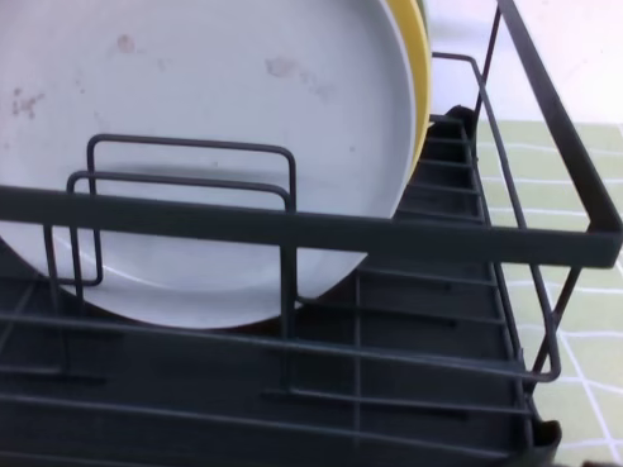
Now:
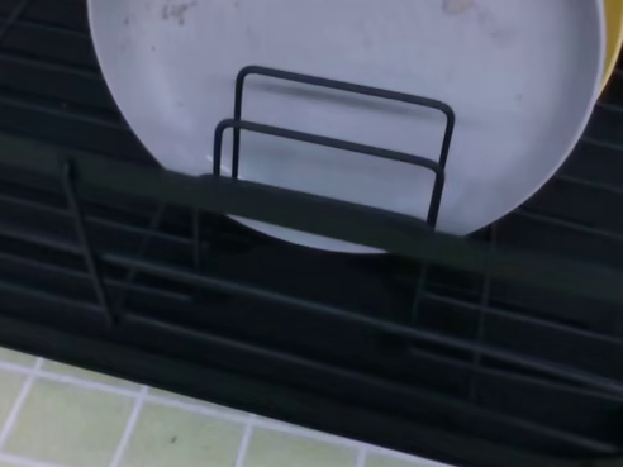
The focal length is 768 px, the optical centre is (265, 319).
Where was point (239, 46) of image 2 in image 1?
[86, 133]
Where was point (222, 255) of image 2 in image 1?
[93, 345]
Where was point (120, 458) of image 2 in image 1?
out of view
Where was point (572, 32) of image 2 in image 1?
[382, 78]
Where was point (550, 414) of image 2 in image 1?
[441, 445]
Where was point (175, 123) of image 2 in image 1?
hidden
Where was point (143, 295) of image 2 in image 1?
[9, 389]
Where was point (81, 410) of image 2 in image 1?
out of view
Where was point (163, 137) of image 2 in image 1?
[21, 232]
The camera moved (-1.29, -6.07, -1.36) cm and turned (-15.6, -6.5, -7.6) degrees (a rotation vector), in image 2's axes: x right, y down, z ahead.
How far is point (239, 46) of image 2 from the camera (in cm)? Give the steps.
In image 1: (86, 133)
Lens distortion: small
Without the rotation = (86, 133) rotated by (15.6, 6.5, 7.6) degrees = (204, -123)
Disparity in y = -123 − 46 = -169 px
Pixels from centre = -123 − 319 = -442 px
Depth = (focal length × move down − pixels from centre × move ahead) / disparity = (768 × (-6.07) − (-442) × (-1.36)) / (-169) = (-4661.76 − 601.12) / (-169) = -5262.88 / (-169) = 31.1 cm
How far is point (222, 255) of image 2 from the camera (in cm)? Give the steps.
In image 1: (93, 345)
Lens distortion: small
Without the rotation = (93, 345) rotated by (15.6, 6.5, 7.6) degrees = (191, 116)
Disparity in y = 116 − 255 = -139 px
Pixels from centre = 116 − 319 = -203 px
Depth = (focal length × move down − pixels from centre × move ahead) / disparity = (768 × (-6.07) − (-203) × (-1.36)) / (-139) = (-4661.76 − 276.08) / (-139) = -4937.84 / (-139) = 35.5 cm
